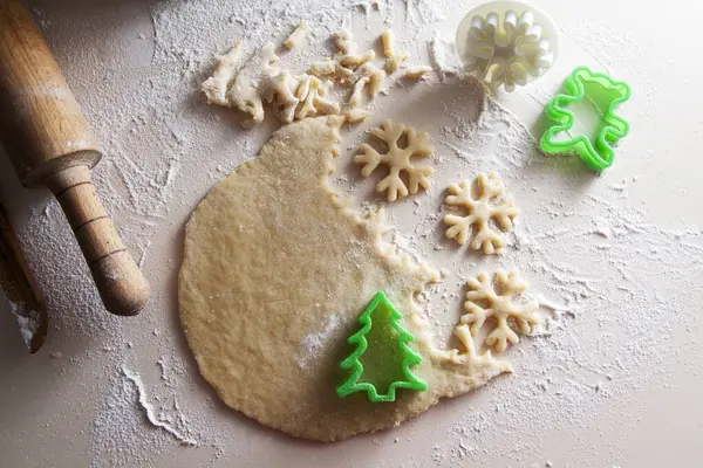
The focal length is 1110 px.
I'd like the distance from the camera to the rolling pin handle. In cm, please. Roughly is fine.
71 centimeters.
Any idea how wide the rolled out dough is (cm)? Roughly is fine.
20 centimeters.
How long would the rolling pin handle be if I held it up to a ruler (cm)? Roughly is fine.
10 centimeters.
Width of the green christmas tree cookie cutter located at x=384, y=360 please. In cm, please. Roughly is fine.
5 centimeters.
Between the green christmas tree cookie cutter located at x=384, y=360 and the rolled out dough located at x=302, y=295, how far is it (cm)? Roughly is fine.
7 centimeters.
